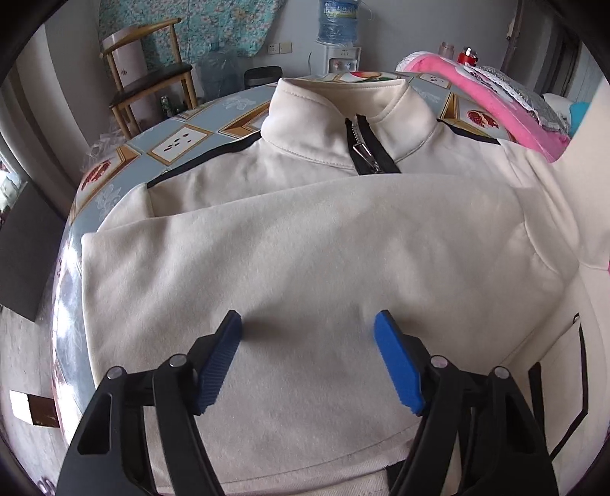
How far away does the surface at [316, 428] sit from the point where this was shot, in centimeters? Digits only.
8.6
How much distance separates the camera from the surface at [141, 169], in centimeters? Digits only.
20.7
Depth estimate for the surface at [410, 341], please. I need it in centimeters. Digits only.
8.5
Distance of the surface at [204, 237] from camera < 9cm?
no
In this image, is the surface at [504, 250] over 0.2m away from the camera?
no
